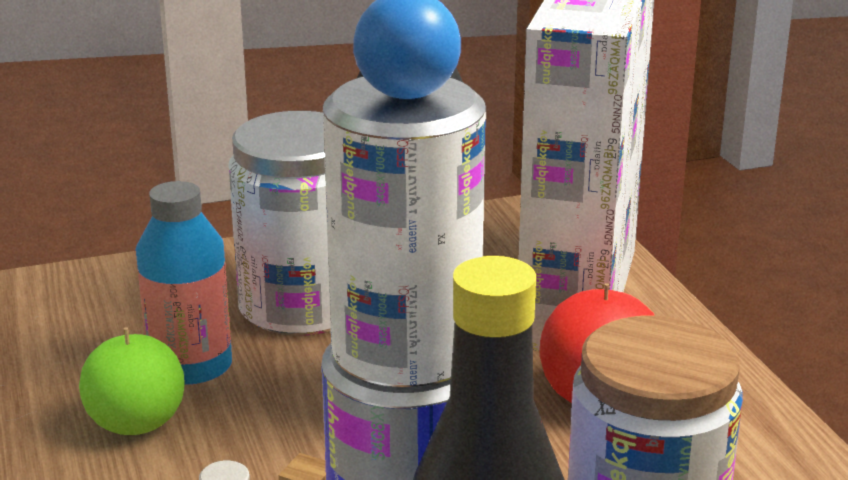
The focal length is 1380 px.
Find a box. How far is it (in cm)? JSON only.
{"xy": [582, 146], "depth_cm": 82.0}
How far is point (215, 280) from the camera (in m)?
0.837
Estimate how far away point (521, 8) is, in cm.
312.7
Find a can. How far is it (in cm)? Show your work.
Pixel: (400, 226)
Edges: (401, 389), (404, 99)
Size in the image = √((404 - 401)² + (389 - 99)²) = 290 px
Physical size ≈ 12.3 cm
Depth = focal length · physical size / size in the image = 1380 · 12.3 / 290 = 58.5 cm
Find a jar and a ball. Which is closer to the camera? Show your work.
Jar: pixel (281, 222), depth ≈ 86.5 cm
Ball: pixel (406, 46), depth ≈ 52.9 cm
Compare the depths: 52.9 < 86.5
Answer: ball
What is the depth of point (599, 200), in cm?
83.3
